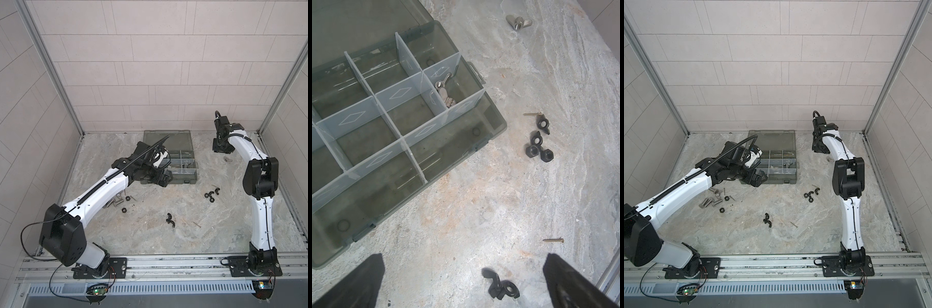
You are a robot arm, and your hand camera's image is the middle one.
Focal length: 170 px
### left or right of the jaws: the open organizer case at (495, 125)
right

### left shift needed to align gripper with the black wing nut at (502, 286)?
no

### How much more must the gripper move forward for its fingers to be level with the open organizer case at (495, 125)?
233 millimeters

### Estimate the vertical offset, in the end effector's frame, from the end-effector axis to the open organizer case at (495, 125).
10 millimeters up

